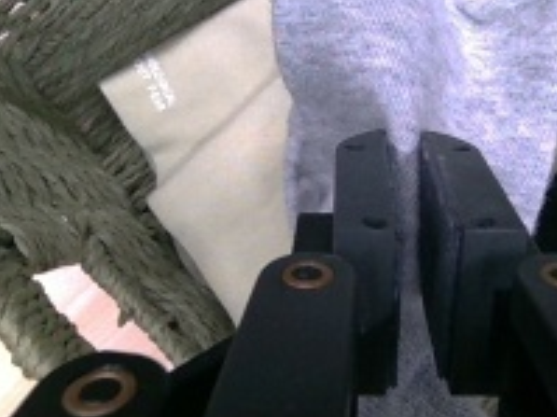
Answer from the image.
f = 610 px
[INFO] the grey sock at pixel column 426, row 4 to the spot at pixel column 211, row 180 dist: 9 cm
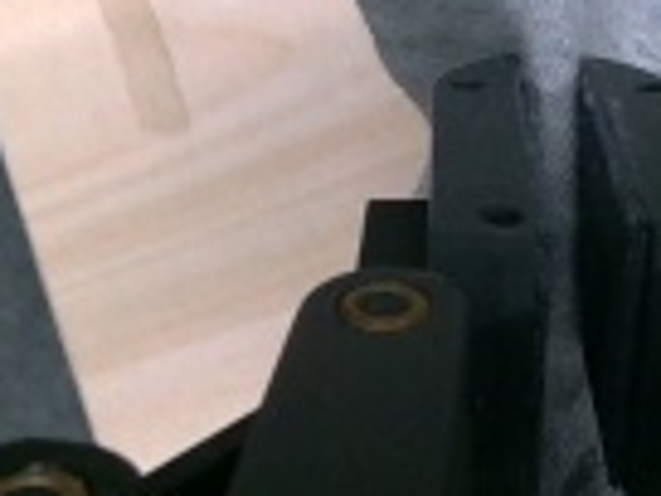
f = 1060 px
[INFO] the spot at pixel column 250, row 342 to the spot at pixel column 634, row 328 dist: 13 cm
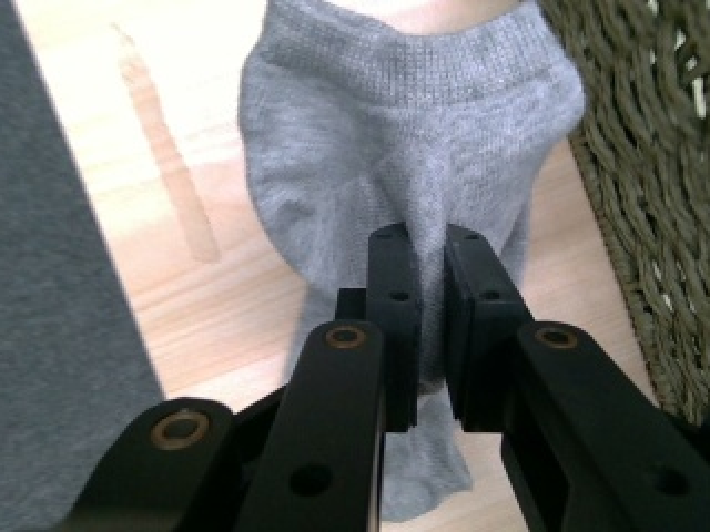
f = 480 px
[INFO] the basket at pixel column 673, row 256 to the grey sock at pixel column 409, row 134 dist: 9 cm
